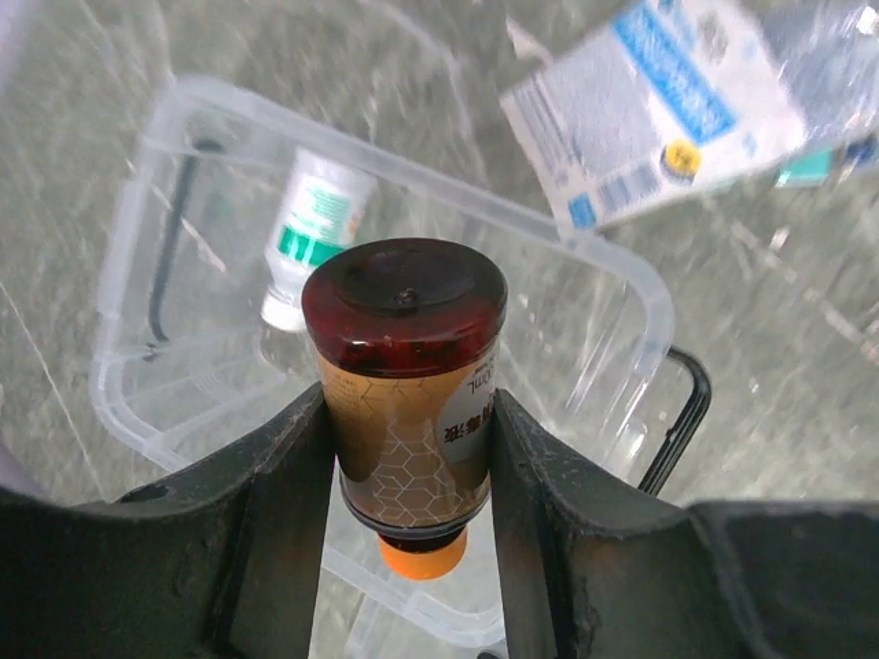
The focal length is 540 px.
The orange cap near (434,563) is how far from the white bottle near (327,195) (centimetres)?

19.6 centimeters.

I'm curious how wide the brown bottle near (404,315) is. Report lengths in centimetres.

3.6 centimeters.

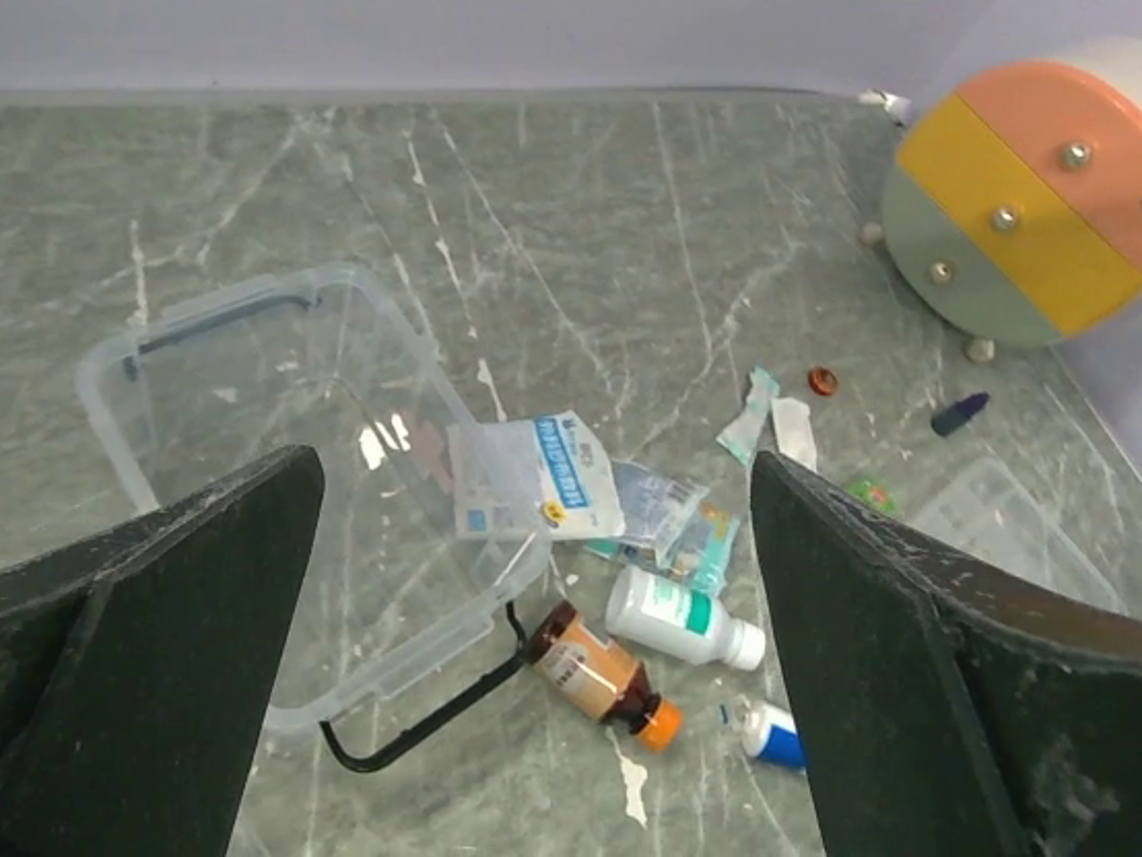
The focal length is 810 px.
The white bottle near (670,619) is how far from the brown bottle near (592,670) (centimetres)?

6.2 centimeters.

I'm curious how wide the white bottle near (670,619) is. Report lengths in centimetres.

4.2 centimeters.

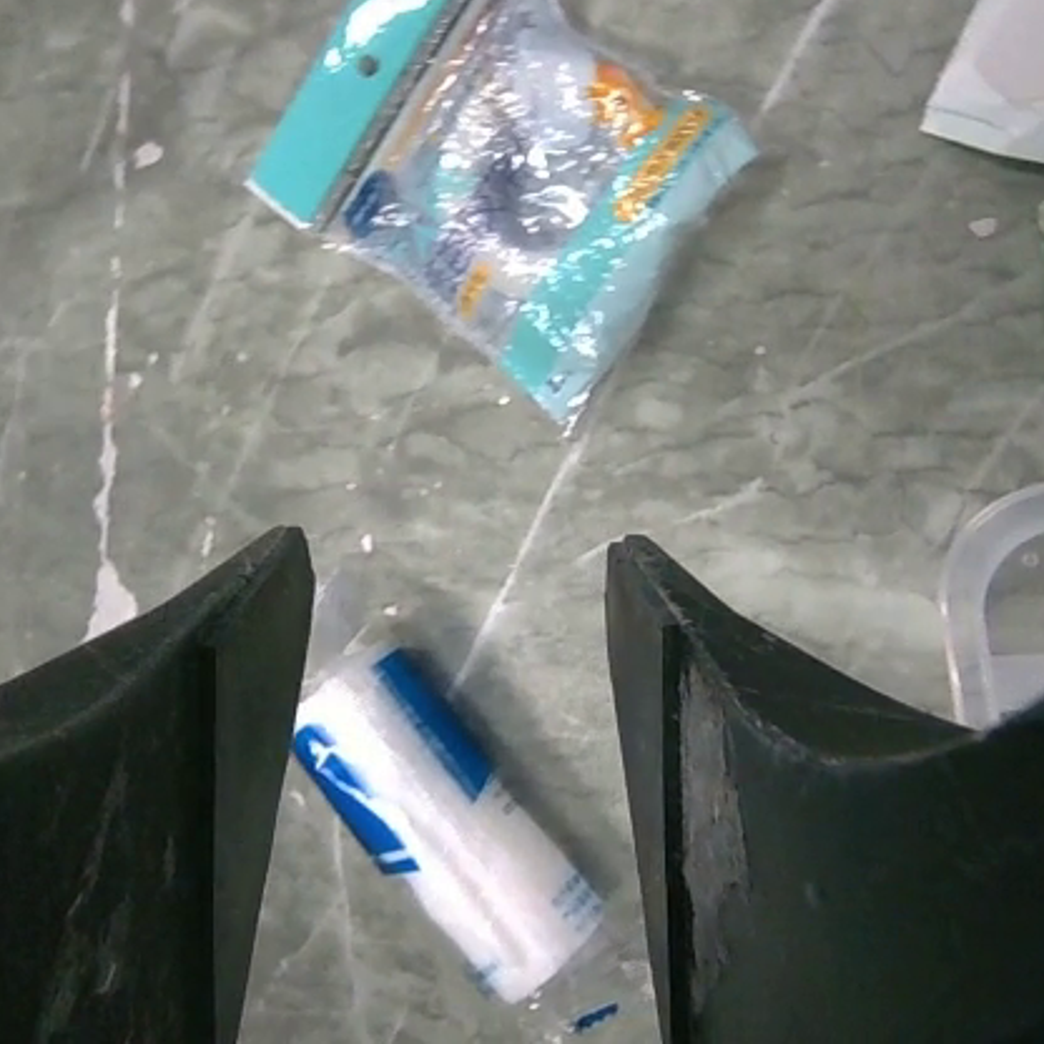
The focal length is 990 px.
I'm curious how wide the packet near (463,141) is. Report lengths in centimetres.

6.4 centimeters.

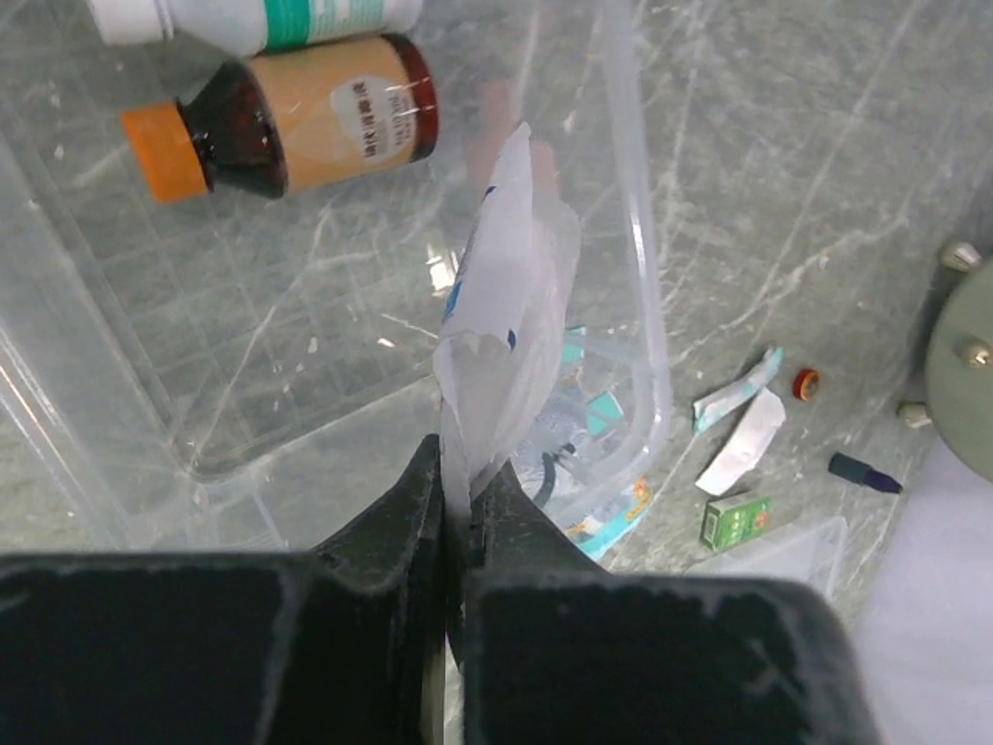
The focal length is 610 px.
I'm curious how wide the green box near (736,520) is. Report lengths in centimetres.

3.6 centimeters.

